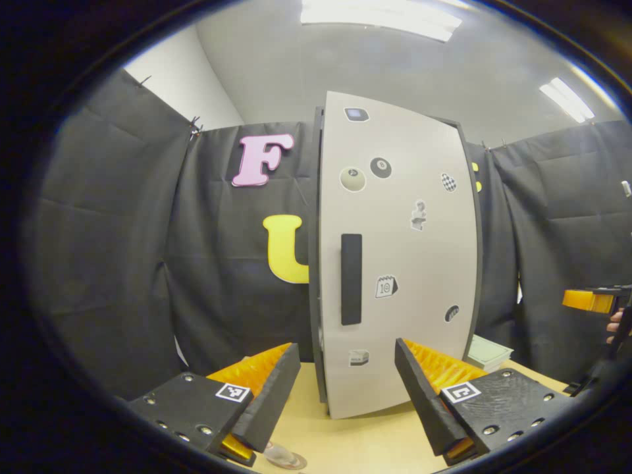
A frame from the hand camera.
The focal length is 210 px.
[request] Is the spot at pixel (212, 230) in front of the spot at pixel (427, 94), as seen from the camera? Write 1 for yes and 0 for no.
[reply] 1
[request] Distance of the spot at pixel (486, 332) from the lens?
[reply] 0.707 m.
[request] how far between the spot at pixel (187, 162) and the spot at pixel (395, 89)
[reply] 2.446 m.
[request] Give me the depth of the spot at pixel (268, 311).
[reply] 0.913 m.
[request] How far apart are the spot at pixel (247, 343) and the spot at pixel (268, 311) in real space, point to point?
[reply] 0.256 m.
